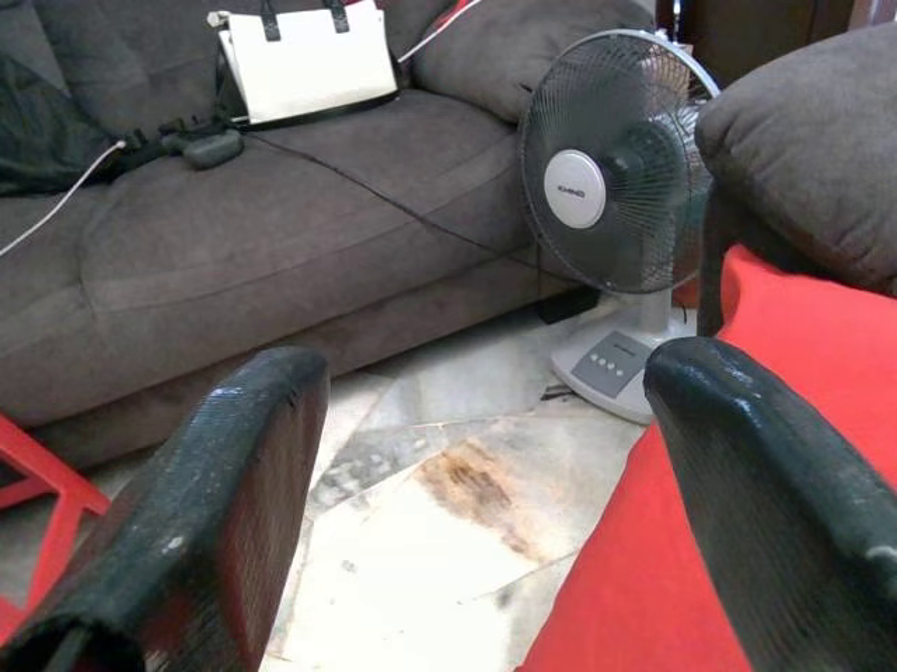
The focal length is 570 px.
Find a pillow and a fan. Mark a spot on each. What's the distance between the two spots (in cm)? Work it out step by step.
Pillow: at (494, 55), depth: about 89.2 cm
Fan: at (614, 174), depth: about 67.3 cm
Gap across the image: about 28.1 cm
Depth gap = 89.2 - 67.3 = 21.9 cm
Distance = sqrt(gap across the image^2 + depth gap^2) = sqrt(28.1^2 + 21.9^2) = 35.6 cm
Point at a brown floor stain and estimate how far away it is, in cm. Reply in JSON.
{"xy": [468, 482], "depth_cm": 85.6}
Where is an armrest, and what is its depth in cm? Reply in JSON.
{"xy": [244, 448], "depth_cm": 6.6}
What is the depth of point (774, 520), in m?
0.066
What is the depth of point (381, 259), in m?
0.854
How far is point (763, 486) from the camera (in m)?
0.068
